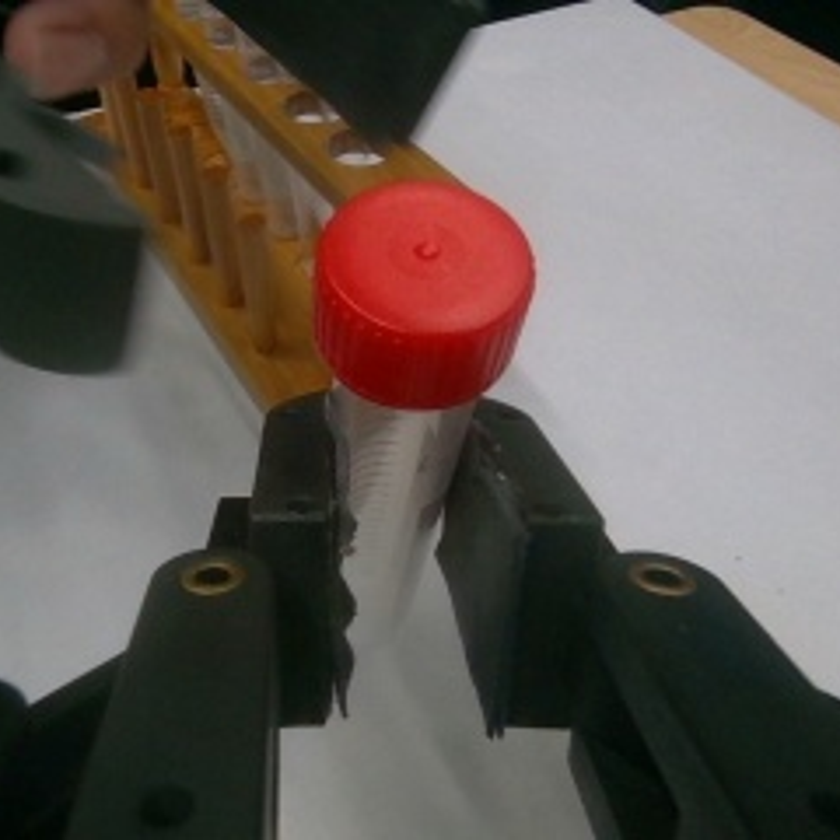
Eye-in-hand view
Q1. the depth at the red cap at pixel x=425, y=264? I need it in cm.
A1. 6.0 centimeters

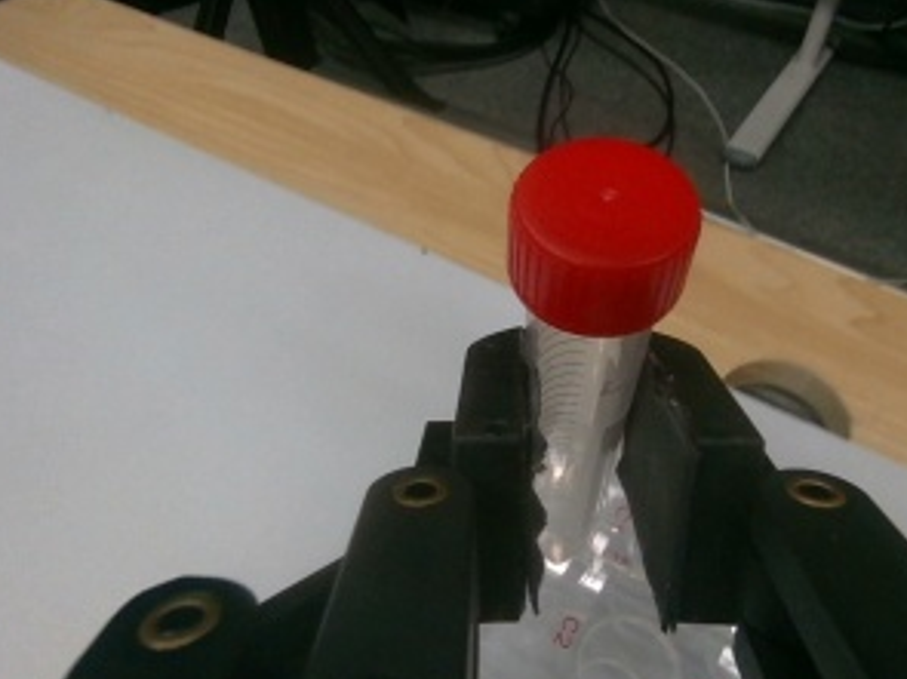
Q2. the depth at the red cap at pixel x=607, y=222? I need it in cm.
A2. 5.8 centimeters

